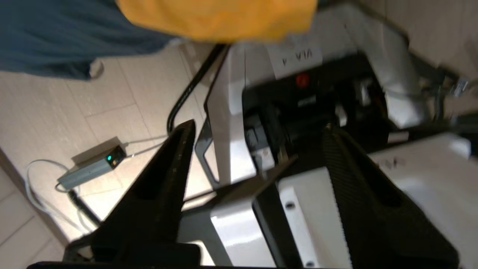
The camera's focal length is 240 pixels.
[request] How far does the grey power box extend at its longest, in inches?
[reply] 12.1
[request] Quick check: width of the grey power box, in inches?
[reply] 3.0
